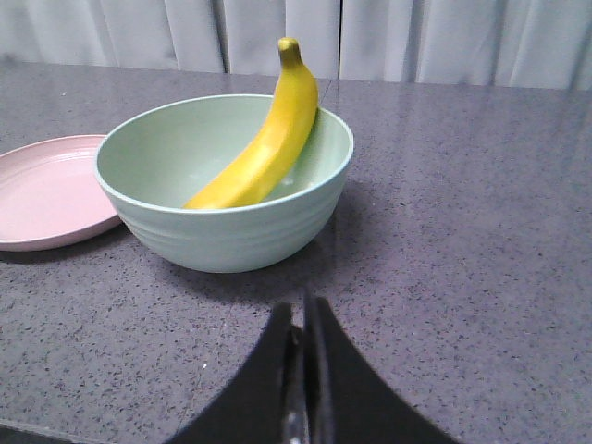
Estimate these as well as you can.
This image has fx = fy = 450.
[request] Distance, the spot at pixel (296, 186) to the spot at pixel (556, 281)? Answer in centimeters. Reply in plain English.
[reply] From the spot at pixel (296, 186) to the spot at pixel (556, 281) it is 22.9 cm.
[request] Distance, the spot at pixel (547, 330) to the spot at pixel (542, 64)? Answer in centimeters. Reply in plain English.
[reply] From the spot at pixel (547, 330) to the spot at pixel (542, 64) it is 51.3 cm.
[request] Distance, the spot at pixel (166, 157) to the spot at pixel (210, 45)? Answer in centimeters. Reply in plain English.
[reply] From the spot at pixel (166, 157) to the spot at pixel (210, 45) it is 42.4 cm.
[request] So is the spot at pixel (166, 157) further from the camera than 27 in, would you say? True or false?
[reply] False.
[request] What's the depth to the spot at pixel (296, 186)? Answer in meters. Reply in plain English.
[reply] The range from the camera to the spot at pixel (296, 186) is 0.434 m.
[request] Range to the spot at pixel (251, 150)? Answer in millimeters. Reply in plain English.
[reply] Seen from the camera, the spot at pixel (251, 150) lies at a depth of 397 mm.
